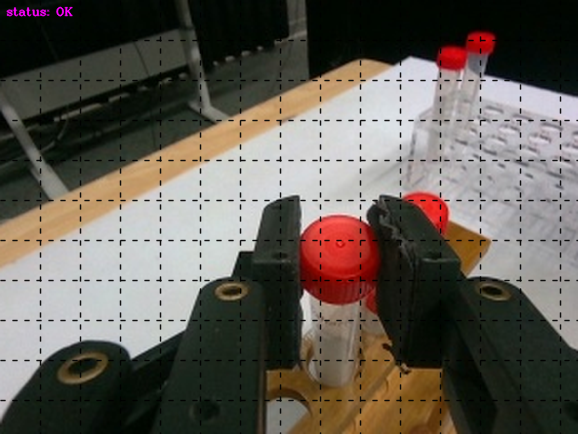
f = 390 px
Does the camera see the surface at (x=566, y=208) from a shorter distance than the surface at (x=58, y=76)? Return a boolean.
True
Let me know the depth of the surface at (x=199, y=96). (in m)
1.81 meters.
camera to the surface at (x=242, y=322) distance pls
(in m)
0.06 meters.
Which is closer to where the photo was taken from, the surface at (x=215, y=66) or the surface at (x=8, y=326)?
The surface at (x=8, y=326).
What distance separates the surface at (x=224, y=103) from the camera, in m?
1.95 meters.
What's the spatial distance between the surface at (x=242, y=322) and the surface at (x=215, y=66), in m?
2.48 meters.
